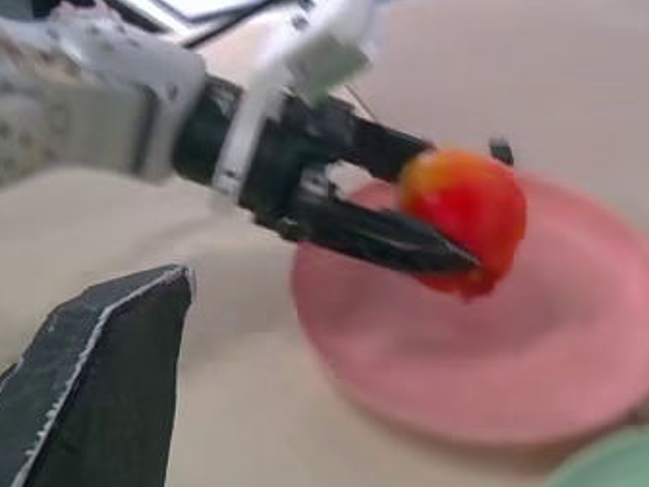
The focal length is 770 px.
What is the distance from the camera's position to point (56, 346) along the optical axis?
76 millimetres

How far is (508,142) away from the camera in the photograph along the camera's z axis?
1.746ft

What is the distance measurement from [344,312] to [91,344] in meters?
0.307

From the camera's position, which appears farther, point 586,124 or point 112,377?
point 586,124

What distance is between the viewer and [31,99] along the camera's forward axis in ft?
0.969

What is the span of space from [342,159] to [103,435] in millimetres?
283

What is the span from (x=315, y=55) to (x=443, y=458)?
7.02 inches

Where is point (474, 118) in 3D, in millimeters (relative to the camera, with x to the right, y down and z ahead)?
(111, -92, 554)

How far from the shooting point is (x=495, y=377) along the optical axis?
0.354 m

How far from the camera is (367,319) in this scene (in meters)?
0.380

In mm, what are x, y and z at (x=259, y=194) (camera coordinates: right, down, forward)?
(-27, -21, 328)

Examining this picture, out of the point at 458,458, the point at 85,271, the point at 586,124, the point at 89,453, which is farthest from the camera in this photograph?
the point at 586,124

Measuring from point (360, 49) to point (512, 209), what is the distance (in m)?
0.104

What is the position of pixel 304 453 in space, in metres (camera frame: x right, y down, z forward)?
(-0.008, 0.089, 0.331)

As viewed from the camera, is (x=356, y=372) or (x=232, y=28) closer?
(x=356, y=372)

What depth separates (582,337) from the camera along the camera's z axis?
374 mm

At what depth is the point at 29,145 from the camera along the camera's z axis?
11.90 inches

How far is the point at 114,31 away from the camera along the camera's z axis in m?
0.324

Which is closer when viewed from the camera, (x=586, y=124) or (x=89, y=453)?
(x=89, y=453)

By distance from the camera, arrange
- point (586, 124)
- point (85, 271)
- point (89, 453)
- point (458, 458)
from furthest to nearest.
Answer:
point (586, 124), point (85, 271), point (458, 458), point (89, 453)

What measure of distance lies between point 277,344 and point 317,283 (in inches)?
1.44

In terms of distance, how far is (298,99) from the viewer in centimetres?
32.4

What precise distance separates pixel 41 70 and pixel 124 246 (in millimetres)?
148
